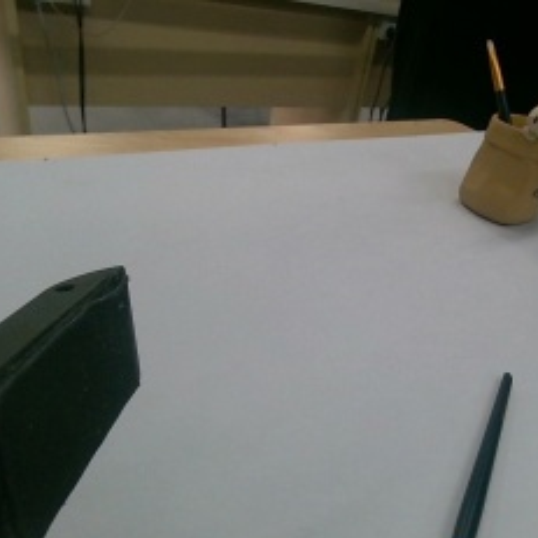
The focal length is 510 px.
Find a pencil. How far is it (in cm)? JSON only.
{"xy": [476, 497], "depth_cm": 19.3}
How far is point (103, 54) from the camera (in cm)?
140.8
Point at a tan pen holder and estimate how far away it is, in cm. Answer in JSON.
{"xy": [515, 166], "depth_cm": 41.1}
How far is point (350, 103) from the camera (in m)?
2.009
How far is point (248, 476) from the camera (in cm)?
18.9
